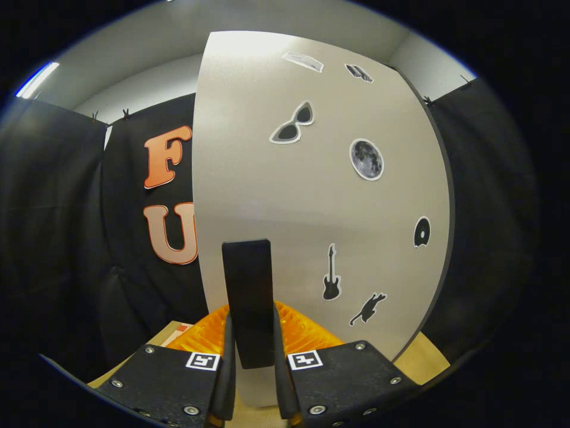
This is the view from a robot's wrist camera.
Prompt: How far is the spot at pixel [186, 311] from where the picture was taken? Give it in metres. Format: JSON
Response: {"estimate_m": 0.710}

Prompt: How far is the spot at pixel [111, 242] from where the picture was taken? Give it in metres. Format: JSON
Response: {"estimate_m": 0.645}

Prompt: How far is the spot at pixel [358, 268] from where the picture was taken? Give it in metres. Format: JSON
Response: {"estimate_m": 0.200}

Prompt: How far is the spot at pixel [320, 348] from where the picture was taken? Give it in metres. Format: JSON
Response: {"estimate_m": 0.075}

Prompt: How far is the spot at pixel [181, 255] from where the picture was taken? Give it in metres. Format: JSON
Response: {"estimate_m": 0.702}

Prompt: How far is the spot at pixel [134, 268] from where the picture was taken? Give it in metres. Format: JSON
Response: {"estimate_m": 0.686}

